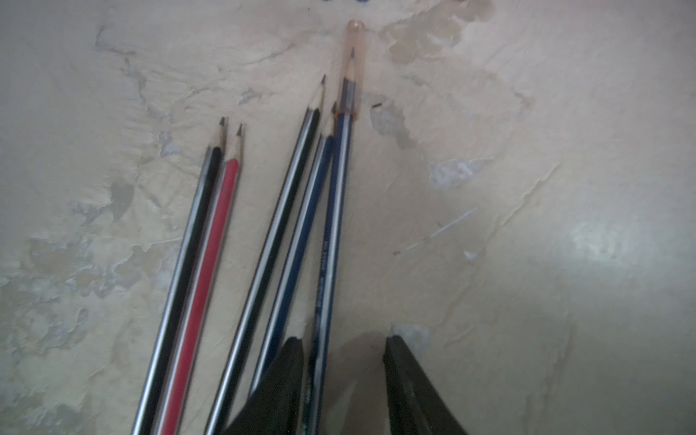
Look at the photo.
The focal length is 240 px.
> How far is the blue-striped pencil at (336, 226) to the beige tabletop at (509, 195), in inches?
3.0 inches.
> Please tell me the depth of the spot at pixel (509, 78) as seen from the camera. (in inches)
4.5 inches.
> How far away from the viewer does the beige tabletop at (509, 195) sit, in inches?
4.1 inches.
> What's the depth of the blue-striped pencil at (336, 226) in this frame, in inches?
4.2 inches.
> What's the depth of the spot at pixel (508, 86) in this frame, in inches?
4.5 inches.
> The spot at pixel (295, 33) and the spot at pixel (479, 351): which one is nearer to the camera?
The spot at pixel (479, 351).
